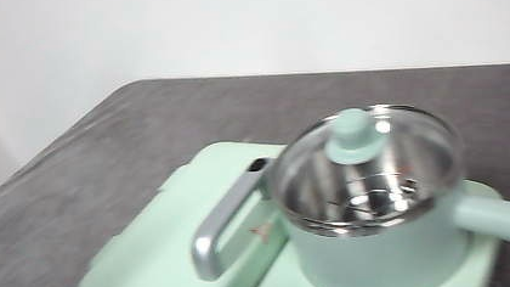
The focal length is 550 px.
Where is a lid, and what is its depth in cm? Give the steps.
Location: (368, 168)
Opposite edges: (278, 204), (454, 132)
Apparent span = √((454 − 278)² + (204 − 132)²) = 190 px
Real span ≈ 15.4 cm
Distance = focal length × real span / apparent span = 550 × 15.4 / 190 = 44.6 cm
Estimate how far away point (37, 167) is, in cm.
96.9
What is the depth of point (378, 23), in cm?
82.6
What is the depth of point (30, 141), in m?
1.522
